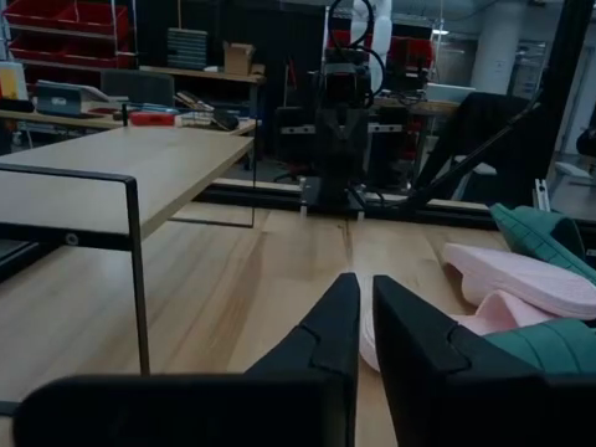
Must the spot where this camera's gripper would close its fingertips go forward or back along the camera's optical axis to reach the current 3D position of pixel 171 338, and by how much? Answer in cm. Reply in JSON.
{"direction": "forward", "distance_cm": 28.3}

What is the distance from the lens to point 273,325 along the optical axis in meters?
0.419

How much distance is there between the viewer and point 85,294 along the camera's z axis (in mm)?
452

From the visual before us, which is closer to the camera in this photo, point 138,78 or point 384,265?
point 384,265

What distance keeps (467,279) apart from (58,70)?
5.212 meters

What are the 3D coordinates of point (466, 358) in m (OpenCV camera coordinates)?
(0.026, 0.021, 0.060)

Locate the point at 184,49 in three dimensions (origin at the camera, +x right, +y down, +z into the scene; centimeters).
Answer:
(-128.2, -198.5, 469.1)

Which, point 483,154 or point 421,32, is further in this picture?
point 421,32

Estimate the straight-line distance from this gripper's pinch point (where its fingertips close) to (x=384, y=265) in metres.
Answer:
0.476

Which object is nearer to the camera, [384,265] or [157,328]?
[157,328]

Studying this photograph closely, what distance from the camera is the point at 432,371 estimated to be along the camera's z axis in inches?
2.41

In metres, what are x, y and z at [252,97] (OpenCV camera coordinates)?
(-0.513, -1.456, 4.716)

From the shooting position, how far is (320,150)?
58.3 cm

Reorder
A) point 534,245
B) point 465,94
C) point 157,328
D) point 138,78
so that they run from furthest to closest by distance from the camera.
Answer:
1. point 138,78
2. point 465,94
3. point 534,245
4. point 157,328

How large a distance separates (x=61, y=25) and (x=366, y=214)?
482.9 centimetres

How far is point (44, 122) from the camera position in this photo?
6.821 ft

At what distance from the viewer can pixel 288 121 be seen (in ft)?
1.896

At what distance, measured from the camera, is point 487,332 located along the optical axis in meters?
0.375

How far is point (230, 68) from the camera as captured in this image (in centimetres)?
472.1

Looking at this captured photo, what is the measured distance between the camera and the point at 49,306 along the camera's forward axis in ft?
1.407

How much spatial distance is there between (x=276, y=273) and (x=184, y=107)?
8.428ft

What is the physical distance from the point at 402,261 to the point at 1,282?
19.63 inches

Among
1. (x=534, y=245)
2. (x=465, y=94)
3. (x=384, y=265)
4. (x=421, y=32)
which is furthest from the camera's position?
(x=421, y=32)

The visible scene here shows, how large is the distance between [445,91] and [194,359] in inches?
97.74

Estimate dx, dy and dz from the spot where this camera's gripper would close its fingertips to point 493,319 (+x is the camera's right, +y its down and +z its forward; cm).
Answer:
(17.2, 7.4, 26.9)

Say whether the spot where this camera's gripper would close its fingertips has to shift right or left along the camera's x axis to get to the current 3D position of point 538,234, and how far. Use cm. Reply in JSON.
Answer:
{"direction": "right", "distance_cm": 29.4}
